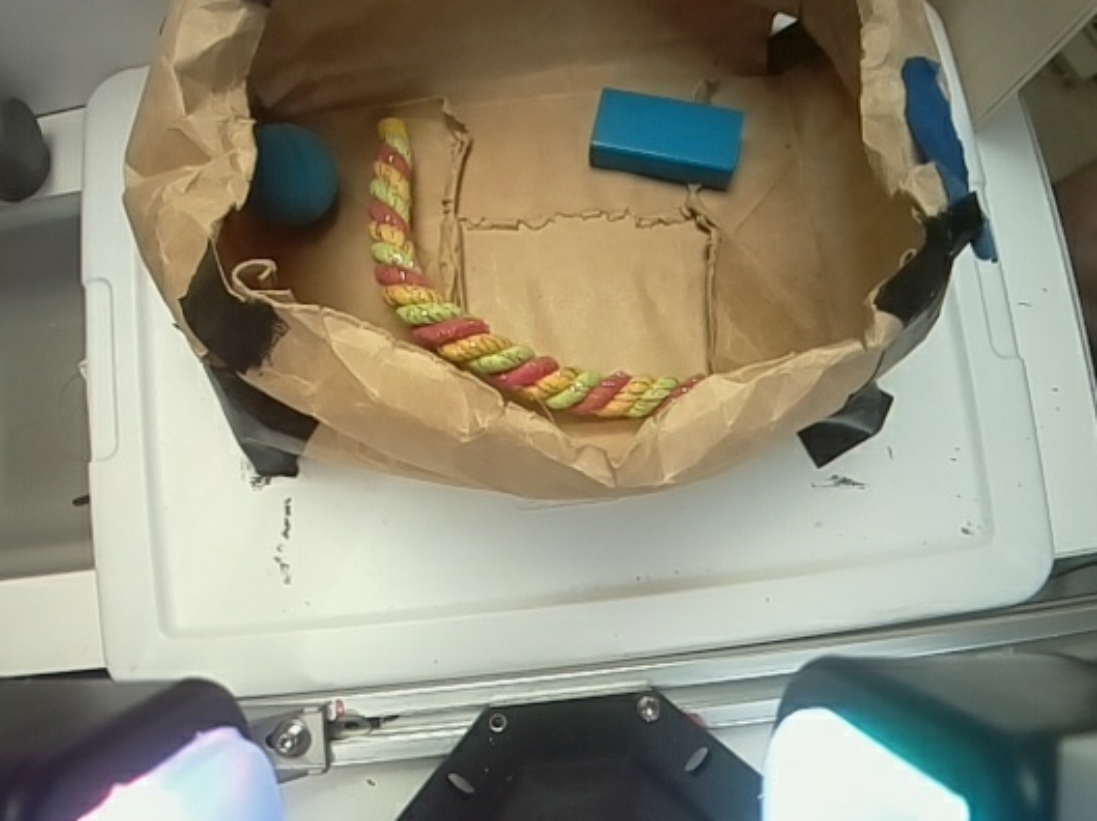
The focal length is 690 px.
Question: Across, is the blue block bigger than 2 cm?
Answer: yes

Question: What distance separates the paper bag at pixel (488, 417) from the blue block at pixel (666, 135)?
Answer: My estimate is 18.9 cm.

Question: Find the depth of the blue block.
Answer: Close to 28.3 cm.

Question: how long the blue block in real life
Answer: Approximately 6.2 cm.

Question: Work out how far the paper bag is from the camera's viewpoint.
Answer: 16.8 cm, roughly.

